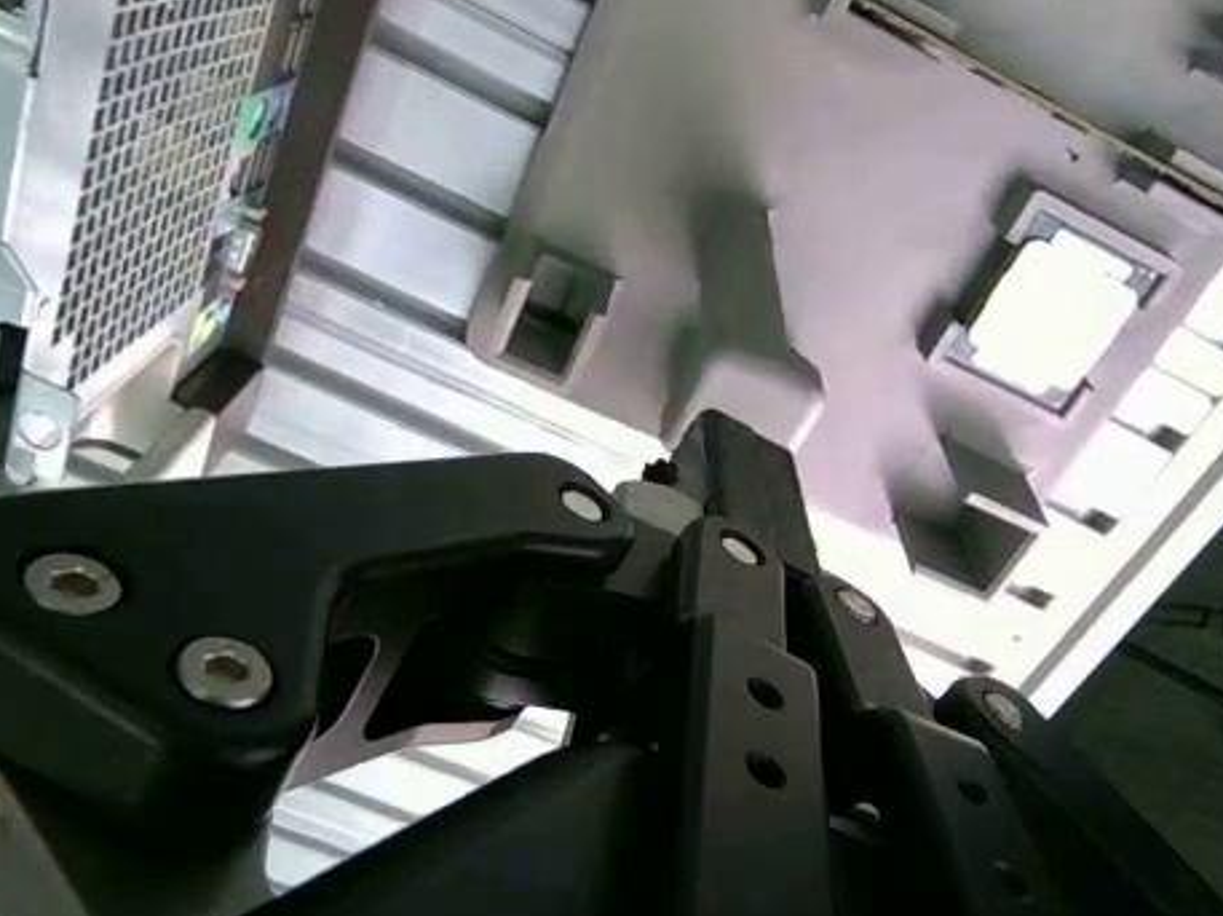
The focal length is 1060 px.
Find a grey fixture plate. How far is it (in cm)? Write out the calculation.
Pixel: (892, 162)
Edges: (585, 42), (1189, 304)
Size in pixels = √((1189 − 585)² + (304 − 42)²) = 658 px
True size ≈ 21.5 cm
Depth = focal length × true size ÷ size in pixels = 1060 × 21.5 ÷ 658 = 34.6 cm
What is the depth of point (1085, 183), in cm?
33.4
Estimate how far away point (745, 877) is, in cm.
7.4
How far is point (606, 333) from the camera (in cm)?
36.8
